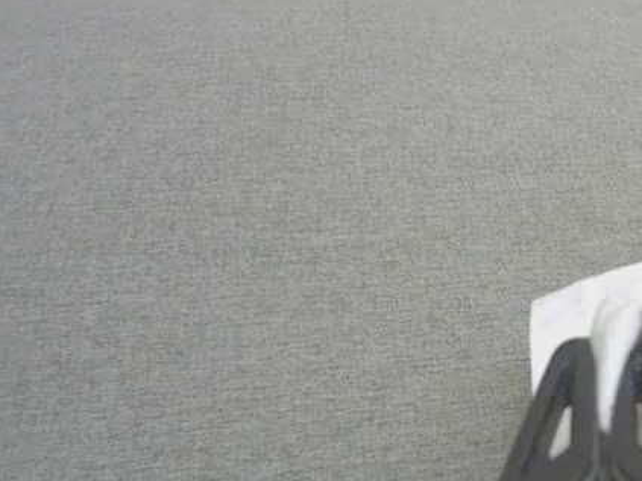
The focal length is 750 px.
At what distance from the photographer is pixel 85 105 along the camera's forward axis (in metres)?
0.339

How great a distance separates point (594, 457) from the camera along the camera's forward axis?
7.4 cm

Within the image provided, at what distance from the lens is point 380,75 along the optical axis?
341 mm

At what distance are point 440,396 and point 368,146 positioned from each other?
12.0cm

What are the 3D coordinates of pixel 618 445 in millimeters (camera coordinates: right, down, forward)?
(31, 22, 75)

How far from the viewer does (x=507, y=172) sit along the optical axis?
0.280 metres

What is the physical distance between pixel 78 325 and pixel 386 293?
3.54 inches

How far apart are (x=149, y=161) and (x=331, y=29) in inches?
4.85

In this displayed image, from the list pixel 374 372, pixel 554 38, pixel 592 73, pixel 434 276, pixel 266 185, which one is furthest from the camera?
pixel 554 38

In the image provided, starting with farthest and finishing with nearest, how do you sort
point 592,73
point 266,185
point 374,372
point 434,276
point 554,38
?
point 554,38 → point 592,73 → point 266,185 → point 434,276 → point 374,372

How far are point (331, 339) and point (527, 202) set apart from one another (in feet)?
0.292

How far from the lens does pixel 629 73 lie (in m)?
0.327

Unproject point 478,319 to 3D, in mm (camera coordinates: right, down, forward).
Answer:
(48, 24, 231)

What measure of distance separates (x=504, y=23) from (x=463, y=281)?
7.34 inches

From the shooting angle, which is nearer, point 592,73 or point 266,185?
point 266,185

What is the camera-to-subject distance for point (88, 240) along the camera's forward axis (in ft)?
0.911

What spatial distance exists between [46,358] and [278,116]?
0.424 feet

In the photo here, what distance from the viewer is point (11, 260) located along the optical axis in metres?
0.276

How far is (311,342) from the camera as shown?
23.4cm

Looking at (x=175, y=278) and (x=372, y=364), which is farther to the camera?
(x=175, y=278)

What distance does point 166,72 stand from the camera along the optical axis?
356 mm

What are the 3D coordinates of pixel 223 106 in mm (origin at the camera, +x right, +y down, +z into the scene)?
(-36, -53, 329)

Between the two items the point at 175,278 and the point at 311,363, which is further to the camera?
the point at 175,278
